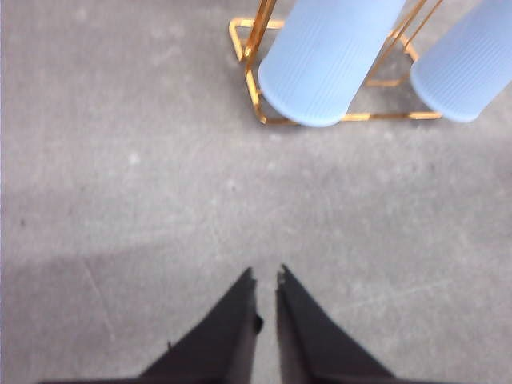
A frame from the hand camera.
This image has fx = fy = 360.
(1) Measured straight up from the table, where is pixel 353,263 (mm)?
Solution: about 0 millimeters
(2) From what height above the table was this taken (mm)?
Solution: about 259 millimeters
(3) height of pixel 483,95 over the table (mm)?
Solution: about 73 millimeters
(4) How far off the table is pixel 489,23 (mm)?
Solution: about 122 millimeters
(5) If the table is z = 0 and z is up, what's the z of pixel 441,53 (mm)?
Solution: about 78 millimeters
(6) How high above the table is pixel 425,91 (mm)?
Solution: about 47 millimeters
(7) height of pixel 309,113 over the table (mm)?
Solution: about 52 millimeters
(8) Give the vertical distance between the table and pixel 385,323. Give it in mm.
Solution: about 0 millimeters
